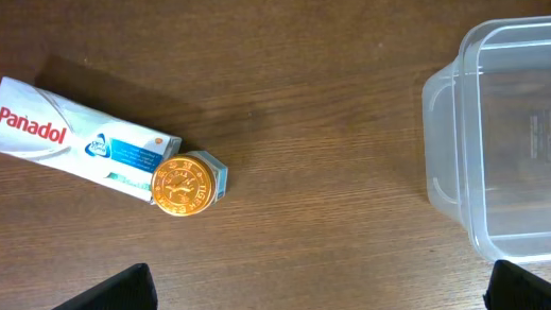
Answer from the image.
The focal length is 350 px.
Ignoring left-right and up-down, how far ahead of the fingers along the tool axis is the container at (x=544, y=100), in mm? Answer: 209 millimeters.
To grab the container at (x=544, y=100), do I steer left or right? Answer: Right.
